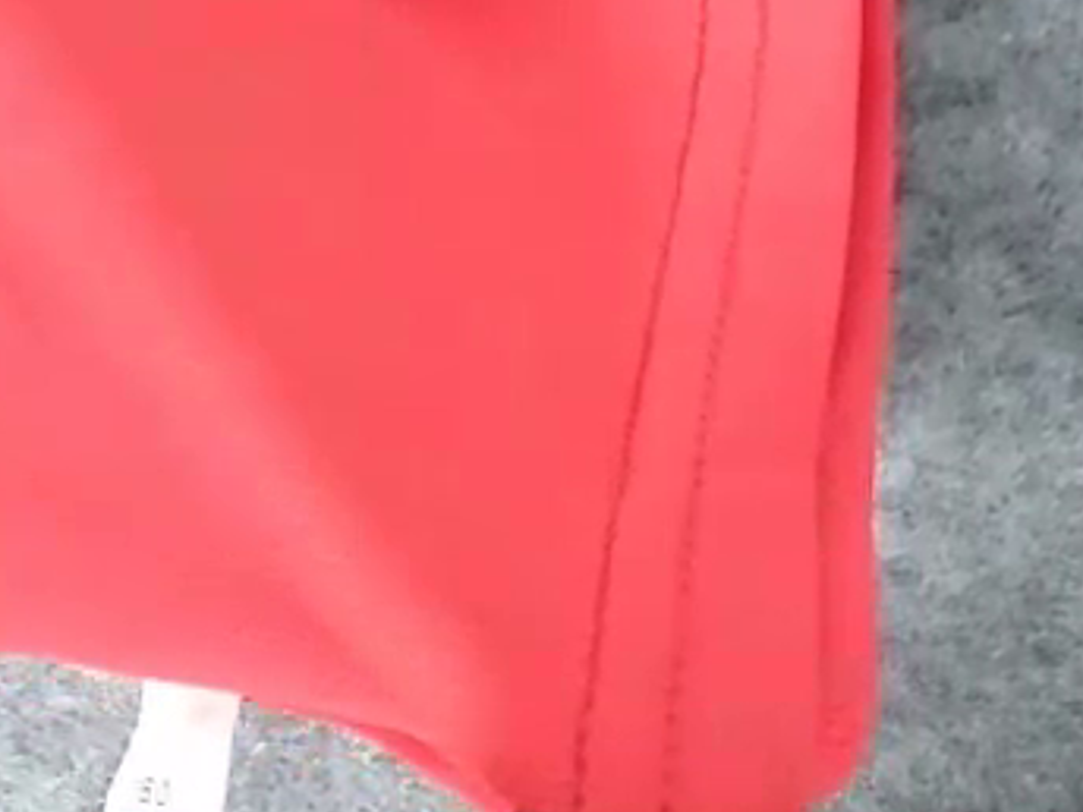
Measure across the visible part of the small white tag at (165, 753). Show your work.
Actual span: about 1.5 cm
Opposite edges: (127, 747), (229, 764)
Span in pixels = sqrt((229 - 127)^2 + (764 - 747)^2) = 103 px
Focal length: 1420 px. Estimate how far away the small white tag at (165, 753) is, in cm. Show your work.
Distance = focal length * actual span / span in pixels = 1420 * 1.5 / 103 = 20.7 cm
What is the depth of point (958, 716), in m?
0.211
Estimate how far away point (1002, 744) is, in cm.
21.3
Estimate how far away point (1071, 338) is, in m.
0.188
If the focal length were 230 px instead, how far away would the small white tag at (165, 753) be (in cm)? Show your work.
Distance = focal length * actual span / span in pixels = 230 * 1.5 / 103 = 3.3 cm
